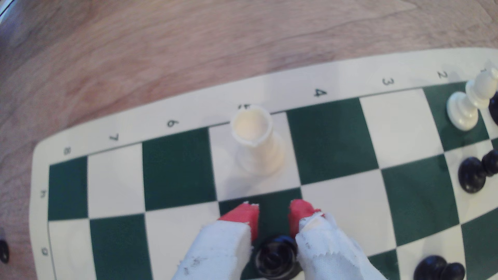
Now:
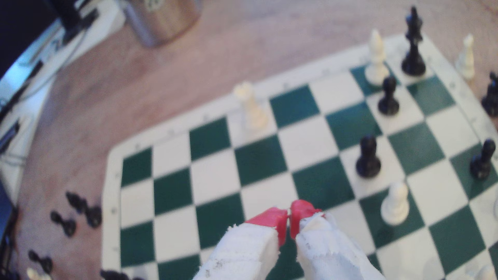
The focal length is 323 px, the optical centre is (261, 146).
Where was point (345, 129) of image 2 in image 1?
[408, 209]
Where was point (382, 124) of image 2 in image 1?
[458, 208]
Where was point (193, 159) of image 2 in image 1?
[148, 209]
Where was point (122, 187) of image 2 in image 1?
[51, 220]
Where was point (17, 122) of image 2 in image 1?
out of view
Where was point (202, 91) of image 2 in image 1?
[170, 69]
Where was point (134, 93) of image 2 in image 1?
[74, 49]
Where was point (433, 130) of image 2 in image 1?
out of view
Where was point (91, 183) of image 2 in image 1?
[17, 196]
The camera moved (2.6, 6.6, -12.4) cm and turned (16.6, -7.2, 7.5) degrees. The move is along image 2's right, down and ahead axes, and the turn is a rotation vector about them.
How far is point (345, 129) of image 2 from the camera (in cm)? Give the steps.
Match in image 1: (408, 209)
Lens distortion: too large to triangulate
Estimated depth ≈ 23.2 cm
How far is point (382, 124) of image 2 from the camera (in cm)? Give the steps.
Match in image 1: (458, 208)
Lens distortion: too large to triangulate
Estimated depth ≈ 22.5 cm
